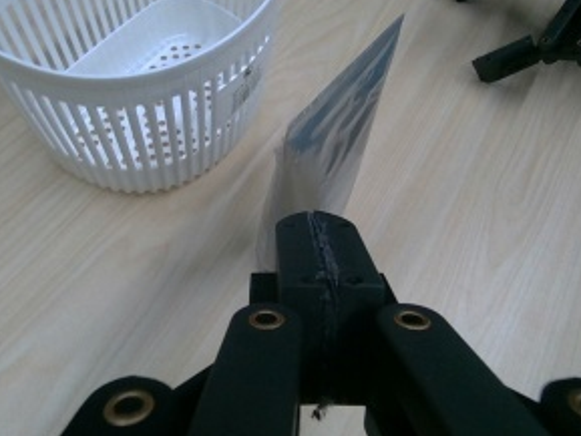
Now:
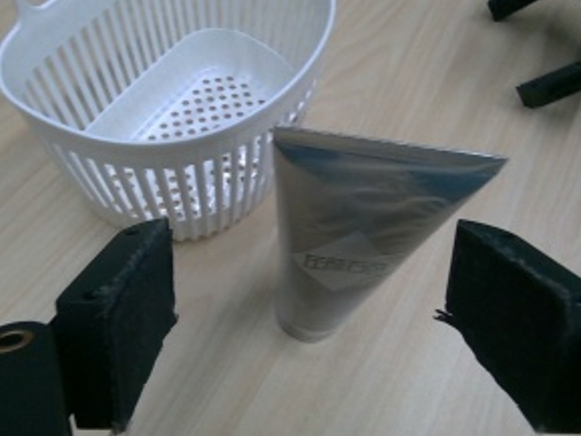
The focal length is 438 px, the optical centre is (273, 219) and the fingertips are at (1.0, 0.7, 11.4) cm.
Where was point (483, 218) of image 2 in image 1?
[435, 181]
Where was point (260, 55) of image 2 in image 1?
[226, 23]
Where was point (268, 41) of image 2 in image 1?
[233, 8]
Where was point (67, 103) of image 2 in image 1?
[31, 56]
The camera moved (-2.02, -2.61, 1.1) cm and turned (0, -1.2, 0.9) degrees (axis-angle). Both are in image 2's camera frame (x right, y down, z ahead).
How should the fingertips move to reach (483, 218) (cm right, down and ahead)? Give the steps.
Match in image 1: (435, 181)
Lens distortion: small
With the camera's turn undone = (435, 181) rotated by (0, 1.2, -0.9) degrees = (445, 178)
Shift in y = 178 - 218 = -40 px
Pixels from centre = 178 - 219 = -41 px
Depth = (focal length * move down - pixels from centre * move ahead) / shift = (438 * (-2.61) - (-41) * 1.1) / (-40) = (-1143.18 - (-45.1)) / (-40) = -1098.08 / (-40) = 27.5 cm
Right of the camera = (x - centre x) * depth / focal length = (483 - 273) * 27.5 / 438 = 13.2 cm
Down from the camera = (y - centre y) * depth / focal length = (218 - 219) * 27.5 / 438 = -0.1 cm
From the fingertips = (right, down, depth) - fingertips = (13.2, -0.1, 27.5) - (1.0, 0.7, 11.4) = (12.2, -0.8, 16.1) cm
Between the fingers? no
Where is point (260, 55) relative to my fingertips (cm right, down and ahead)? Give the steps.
Match in image 1: (226, 23)
Lens distortion: small
With the camera's turn undone = (226, 23) rotated by (0, 1.2, -0.9) degrees = (232, 24)
Shift in y = 24 - 55 = -31 px
Pixels from centre = 24 - 219 = -195 px
Depth = (focal length * move down - pixels from centre * move ahead) / shift = (438 * (-2.61) - (-195) * 1.1) / (-31) = (-1143.18 - (-214.5)) / (-31) = -928.68 / (-31) = 30.0 cm
Right of the camera = (x - centre x) * depth / focal length = (260 - 273) * 30.0 / 438 = -0.9 cm
Down from the camera = (y - centre y) * depth / focal length = (55 - 219) * 30.0 / 438 = -11.2 cm
From the fingertips = (right, down, depth) - fingertips = (-0.9, -11.2, 30.0) - (1.0, 0.7, 11.4) = (-1.9, -11.9, 18.6) cm
Between the fingers? no
